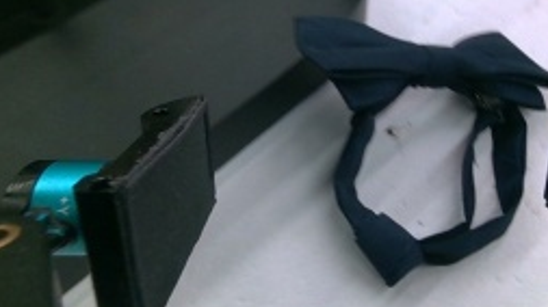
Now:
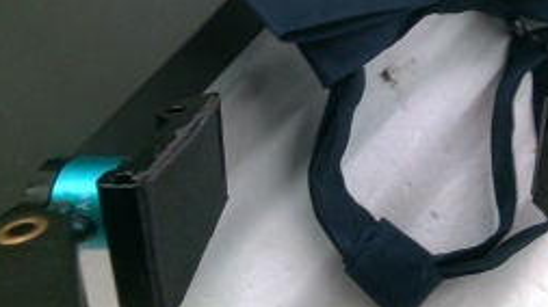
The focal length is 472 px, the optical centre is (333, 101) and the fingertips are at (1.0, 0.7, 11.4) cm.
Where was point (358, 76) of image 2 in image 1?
[370, 121]
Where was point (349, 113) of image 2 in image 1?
[363, 144]
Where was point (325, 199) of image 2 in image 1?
[344, 194]
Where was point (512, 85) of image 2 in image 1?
[476, 139]
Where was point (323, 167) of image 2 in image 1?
[344, 175]
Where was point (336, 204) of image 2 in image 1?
[352, 202]
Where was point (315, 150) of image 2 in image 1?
[339, 165]
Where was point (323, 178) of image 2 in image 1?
[344, 181]
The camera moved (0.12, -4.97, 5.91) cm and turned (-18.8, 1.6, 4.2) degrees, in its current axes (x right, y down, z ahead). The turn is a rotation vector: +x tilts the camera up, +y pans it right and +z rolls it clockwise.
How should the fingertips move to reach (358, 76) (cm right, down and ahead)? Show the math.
In image 1: (370, 121)
Lens distortion: small
Corrected for the turn = (370, 121) rotated by (18.8, -1.6, -4.2) degrees = (353, -40)
Shift in y = -40 - 76 = -116 px
Pixels from centre = -40 - 101 = -141 px
Depth = (focal length * move down - pixels from centre * move ahead) / shift = (472 * (-4.97) - (-141) * 5.91) / (-116) = (-2345.84 - (-833.31)) / (-116) = -1512.53 / (-116) = 13.0 cm
Right of the camera = (x - centre x) * depth / focal length = (358 - 333) * 13.0 / 472 = 0.7 cm
Down from the camera = (y - centre y) * depth / focal length = (76 - 101) * 13.0 / 472 = -0.7 cm
Offset = (right, down, depth) - fingertips = (0.7, -0.7, 13.0) - (1.0, 0.7, 11.4) = (-0.3, -1.4, 1.6) cm
Between the fingers? no
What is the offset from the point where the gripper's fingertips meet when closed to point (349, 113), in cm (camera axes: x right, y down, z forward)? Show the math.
In image 1: (363, 144)
Lens distortion: small
Corrected for the turn = (363, 144) rotated by (18.8, -1.6, -4.2) degrees = (348, -15)
Shift in y = -15 - 113 = -128 px
Pixels from centre = -15 - 101 = -116 px
Depth = (focal length * move down - pixels from centre * move ahead) / shift = (472 * (-4.97) - (-116) * 5.91) / (-128) = (-2345.84 - (-685.56)) / (-128) = -1660.28 / (-128) = 13.0 cm
Right of the camera = (x - centre x) * depth / focal length = (349 - 333) * 13.0 / 472 = 0.4 cm
Down from the camera = (y - centre y) * depth / focal length = (113 - 101) * 13.0 / 472 = 0.3 cm
Offset = (right, down, depth) - fingertips = (0.4, 0.3, 13.0) - (1.0, 0.7, 11.4) = (-0.6, -0.4, 1.6) cm
Between the fingers? no
